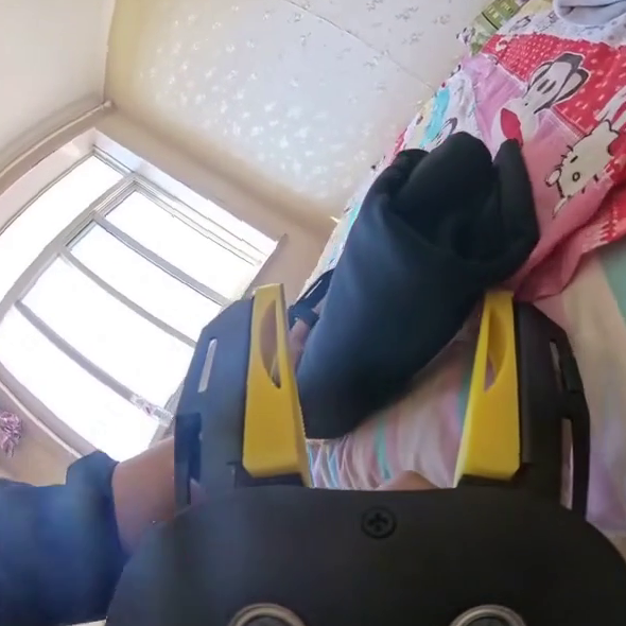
**Is the distance from the camera to the spot at pixel x=138, y=434 greater than the distance to the spot at pixel x=227, y=129?**
no

**Let me know the depth of the spot at pixel x=285, y=204.**
roughly 7.0 feet

**Which of these is closer to the viewer: the spot at pixel x=300, y=110 or the spot at pixel x=473, y=102?**
the spot at pixel x=473, y=102

**What is the depth value of the spot at pixel x=168, y=235?**
roughly 6.8 feet

**Depth of the spot at pixel x=293, y=157 from the viewer?**
roughly 6.0 feet

**Estimate the true distance between the spot at pixel x=293, y=157 and the spot at pixel x=473, y=102.**
roughly 5.1 feet

